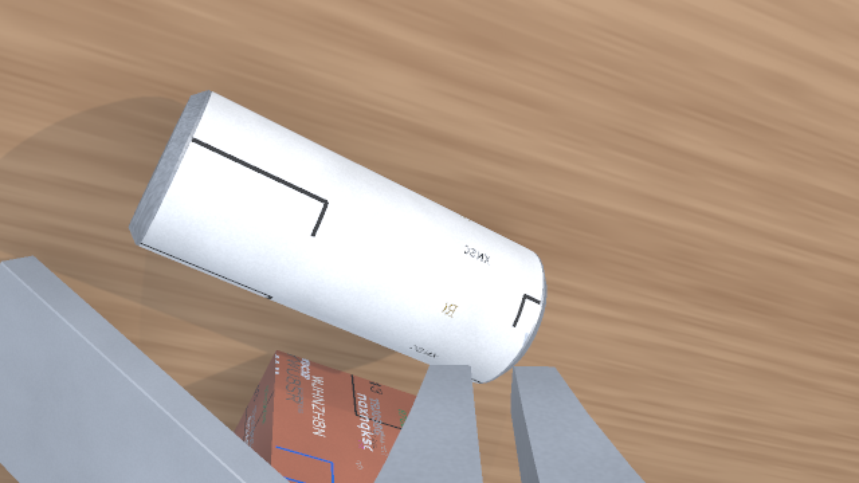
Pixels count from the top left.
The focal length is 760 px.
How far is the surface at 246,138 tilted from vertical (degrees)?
28 deg
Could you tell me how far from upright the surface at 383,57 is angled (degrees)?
90 deg
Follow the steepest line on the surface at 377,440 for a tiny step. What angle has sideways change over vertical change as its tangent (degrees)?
0 deg
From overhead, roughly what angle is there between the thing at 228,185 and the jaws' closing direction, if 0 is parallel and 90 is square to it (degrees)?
30 deg
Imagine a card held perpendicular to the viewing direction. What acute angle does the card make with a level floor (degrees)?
29 deg
